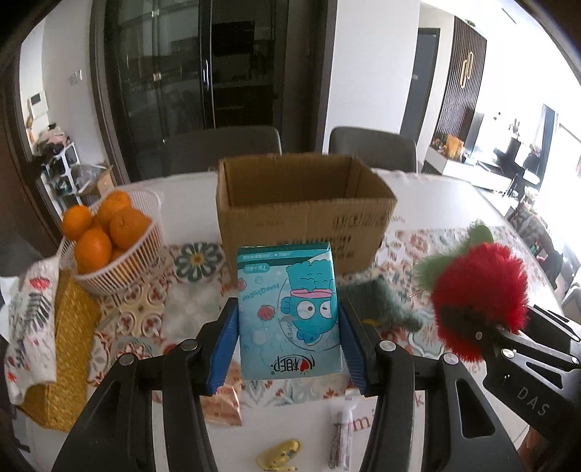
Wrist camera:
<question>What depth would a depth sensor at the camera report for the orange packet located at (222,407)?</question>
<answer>199 millimetres.</answer>
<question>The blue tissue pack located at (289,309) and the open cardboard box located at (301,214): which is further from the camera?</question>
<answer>The open cardboard box is the farther one.</answer>
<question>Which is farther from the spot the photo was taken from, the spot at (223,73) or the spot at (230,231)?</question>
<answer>That's the spot at (223,73).</answer>
